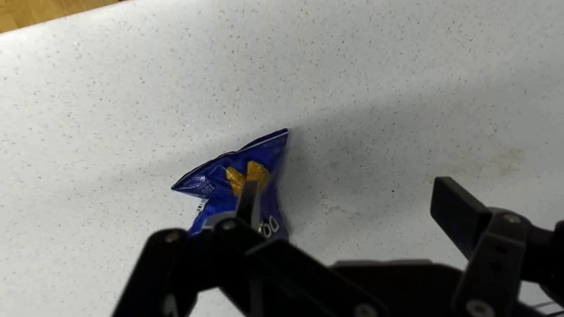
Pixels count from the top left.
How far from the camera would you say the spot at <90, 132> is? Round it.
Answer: about 35 cm
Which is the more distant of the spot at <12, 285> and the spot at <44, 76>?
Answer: the spot at <12, 285>
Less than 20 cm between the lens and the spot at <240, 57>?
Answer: no
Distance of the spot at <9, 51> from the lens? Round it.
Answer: about 32 cm
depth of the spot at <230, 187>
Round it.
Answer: about 32 cm
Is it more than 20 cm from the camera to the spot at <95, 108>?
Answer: yes
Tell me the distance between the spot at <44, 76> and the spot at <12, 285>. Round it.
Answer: about 26 cm
